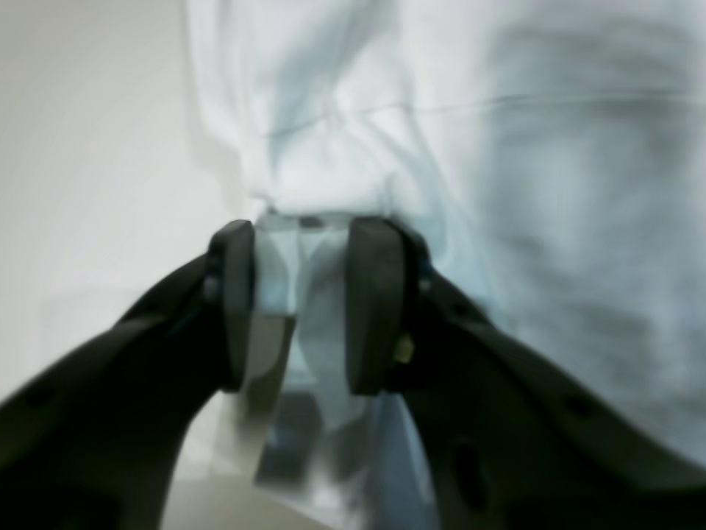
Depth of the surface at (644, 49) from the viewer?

~13.7 cm

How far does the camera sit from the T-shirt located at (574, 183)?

~13.1 cm

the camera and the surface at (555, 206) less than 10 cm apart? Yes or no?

no

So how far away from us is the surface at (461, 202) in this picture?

~12.7 cm

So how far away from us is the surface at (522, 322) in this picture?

~12.9 cm

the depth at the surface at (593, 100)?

~13.2 cm

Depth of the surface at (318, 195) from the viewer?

~12.1 cm

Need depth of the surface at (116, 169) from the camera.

~13.1 cm

